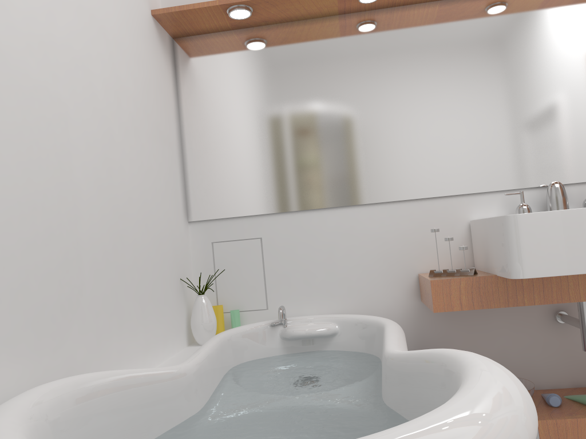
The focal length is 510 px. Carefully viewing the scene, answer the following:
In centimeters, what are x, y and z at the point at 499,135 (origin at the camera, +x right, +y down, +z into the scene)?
(91, -37, 224)

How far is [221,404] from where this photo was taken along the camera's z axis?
59.9 inches

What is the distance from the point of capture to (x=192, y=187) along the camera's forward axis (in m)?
2.40

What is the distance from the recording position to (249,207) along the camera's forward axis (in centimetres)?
236

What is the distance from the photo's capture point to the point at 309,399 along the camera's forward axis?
1.51 metres

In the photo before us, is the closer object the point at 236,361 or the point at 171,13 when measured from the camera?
the point at 236,361

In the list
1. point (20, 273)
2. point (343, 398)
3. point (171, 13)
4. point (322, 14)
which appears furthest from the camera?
point (322, 14)

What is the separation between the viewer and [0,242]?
1110 mm

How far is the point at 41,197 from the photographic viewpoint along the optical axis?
4.17ft

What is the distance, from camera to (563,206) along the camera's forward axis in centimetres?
209

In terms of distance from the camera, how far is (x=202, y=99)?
7.90 ft

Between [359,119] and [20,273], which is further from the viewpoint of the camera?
[359,119]

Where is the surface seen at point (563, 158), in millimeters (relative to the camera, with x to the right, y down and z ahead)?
(1176, -265, 2206)

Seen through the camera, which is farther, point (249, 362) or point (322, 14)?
point (322, 14)

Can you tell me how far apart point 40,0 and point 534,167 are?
6.45 ft

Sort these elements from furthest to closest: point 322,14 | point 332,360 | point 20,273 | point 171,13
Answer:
point 322,14 → point 171,13 → point 332,360 → point 20,273

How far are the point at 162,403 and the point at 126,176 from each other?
81cm

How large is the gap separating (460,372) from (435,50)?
1751 mm

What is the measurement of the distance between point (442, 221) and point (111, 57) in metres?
1.50

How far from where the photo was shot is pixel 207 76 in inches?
94.8

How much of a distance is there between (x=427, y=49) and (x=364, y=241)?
36.0 inches

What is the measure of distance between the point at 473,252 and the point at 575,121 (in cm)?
72

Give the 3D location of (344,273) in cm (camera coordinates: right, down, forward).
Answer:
(23, 25, 231)
